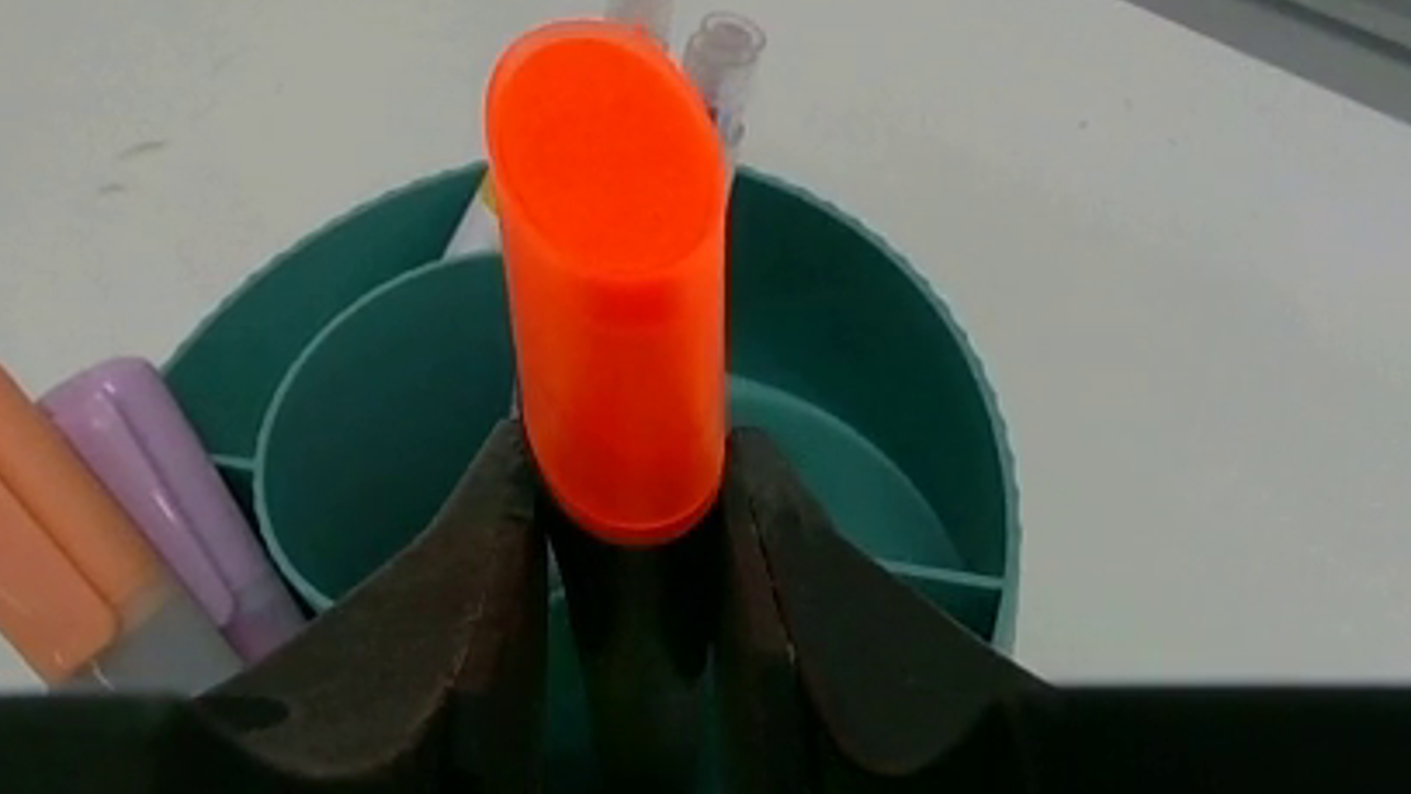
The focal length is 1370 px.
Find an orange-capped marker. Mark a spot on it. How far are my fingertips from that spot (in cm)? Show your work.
Where the fingertips would meet: pixel (634, 468), depth ≈ 14.9 cm
Orange-capped marker: pixel (608, 237), depth ≈ 8.6 cm
Ahead = object depth - fingertip depth = 8.6 - 14.9 = -6.3 cm
Right of the fingertips ≈ 0.0 cm
Down from the fingertips ≈ -2.4 cm
Total distance = √(ahead² + right² + down²) = √((-6.3)² + 0.0² + (-2.4)²) = 6.7 cm
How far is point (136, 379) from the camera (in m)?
0.212
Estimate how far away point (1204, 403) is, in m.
0.302
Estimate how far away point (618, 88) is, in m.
0.090
